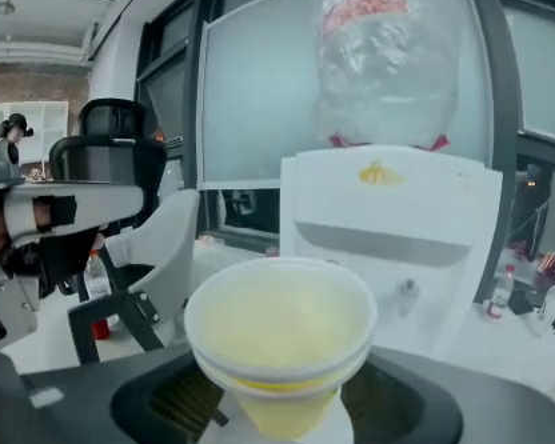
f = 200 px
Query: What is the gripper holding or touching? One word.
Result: Cup
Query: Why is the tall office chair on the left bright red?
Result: The tall office chair on the left is black, not red.
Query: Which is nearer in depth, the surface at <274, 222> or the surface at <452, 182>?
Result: Of the surface at <274, 222> and the surface at <452, 182>, the lower depth value goes to the surface at <452, 182>.
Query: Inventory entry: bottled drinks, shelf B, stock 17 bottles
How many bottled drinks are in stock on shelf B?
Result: There are 17 bottles in stock on shelf B.
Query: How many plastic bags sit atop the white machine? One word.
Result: One
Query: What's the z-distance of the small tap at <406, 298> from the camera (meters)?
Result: The distance from the camera to the small tap at <406, 298> is 0.257 metres.
